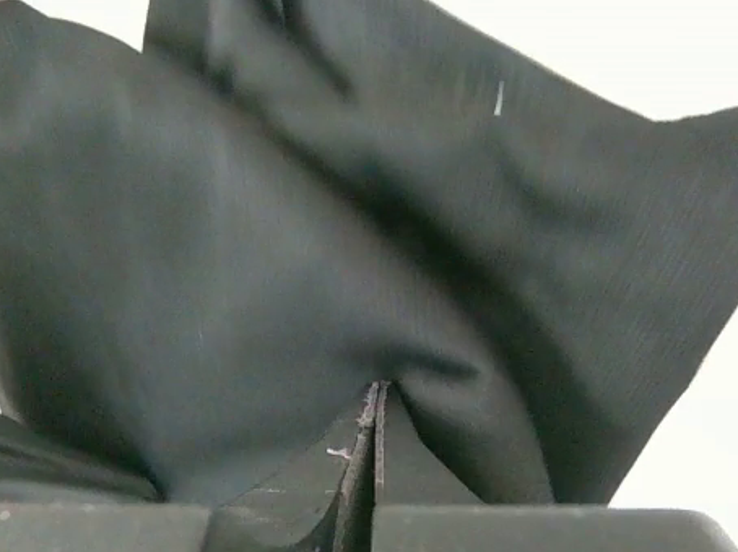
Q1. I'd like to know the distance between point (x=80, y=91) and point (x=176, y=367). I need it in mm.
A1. Roughly 86 mm in a straight line.

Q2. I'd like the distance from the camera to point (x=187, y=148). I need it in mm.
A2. About 182 mm from the camera.

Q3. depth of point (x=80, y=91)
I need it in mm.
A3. It's 195 mm away.

